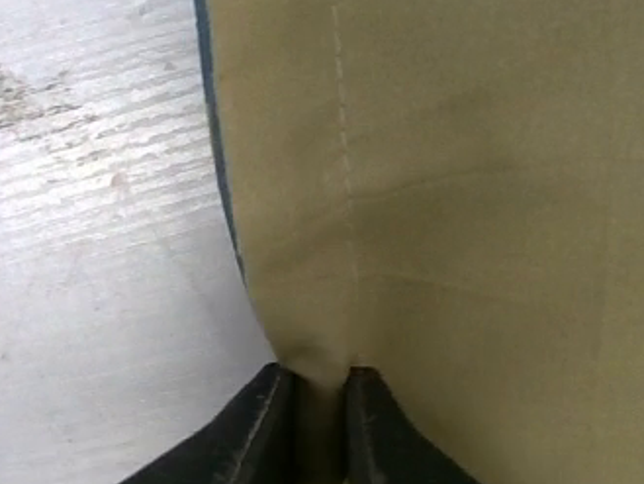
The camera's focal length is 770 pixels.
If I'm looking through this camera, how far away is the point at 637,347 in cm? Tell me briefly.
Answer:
Looks like 14.1 cm.
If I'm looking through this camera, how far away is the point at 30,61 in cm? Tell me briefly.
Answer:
Looks like 13.6 cm.
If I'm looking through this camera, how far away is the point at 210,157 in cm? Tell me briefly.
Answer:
Looks like 13.9 cm.
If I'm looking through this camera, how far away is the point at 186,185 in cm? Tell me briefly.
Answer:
Looks like 14.0 cm.
